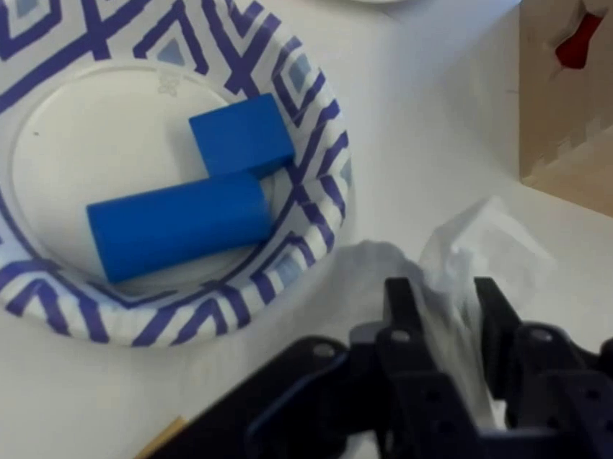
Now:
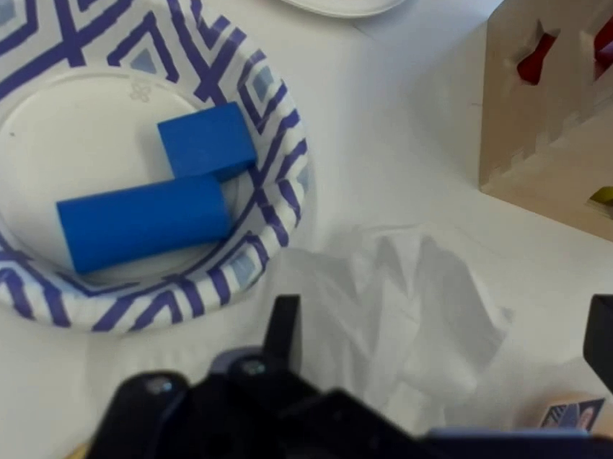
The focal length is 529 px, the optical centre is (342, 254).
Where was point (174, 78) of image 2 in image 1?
[204, 70]
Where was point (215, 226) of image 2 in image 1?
[255, 227]
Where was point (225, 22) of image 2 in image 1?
[258, 8]
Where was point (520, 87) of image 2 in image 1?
[561, 72]
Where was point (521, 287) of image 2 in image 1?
[568, 284]
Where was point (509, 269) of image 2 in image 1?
[555, 264]
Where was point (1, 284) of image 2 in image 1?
[34, 298]
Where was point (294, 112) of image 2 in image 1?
[334, 102]
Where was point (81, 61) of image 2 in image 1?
[105, 54]
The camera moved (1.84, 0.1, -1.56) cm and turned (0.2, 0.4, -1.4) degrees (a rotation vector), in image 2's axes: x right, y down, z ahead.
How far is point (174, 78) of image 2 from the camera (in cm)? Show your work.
In image 1: (204, 70)
Lens distortion: small
Without the rotation = (204, 70) rotated by (-0.2, -0.4, 1.4) degrees = (205, 68)
Parallax in x = 205 − 174 = 31 px
Pixels from centre = 205 − 342 = -137 px
Depth = (focal length × move right − pixels from centre × move ahead) / parallax = (529 × 1.84 − (-137) × (-1.56)) / 31 = (973.36 − 213.72) / 31 = 759.64 / 31 = 24.5 cm
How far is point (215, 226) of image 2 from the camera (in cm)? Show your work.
In image 1: (255, 227)
Lens distortion: small
Without the rotation = (255, 227) rotated by (-0.2, -0.4, 1.4) degrees = (252, 227)
Parallax in x = 252 − 215 = 37 px
Pixels from centre = 252 − 342 = -90 px
Depth = (focal length × move right − pixels from centre × move ahead) / parallax = (529 × 1.84 − (-90) × (-1.56)) / 37 = (973.36 − 140.4) / 37 = 832.96 / 37 = 22.5 cm
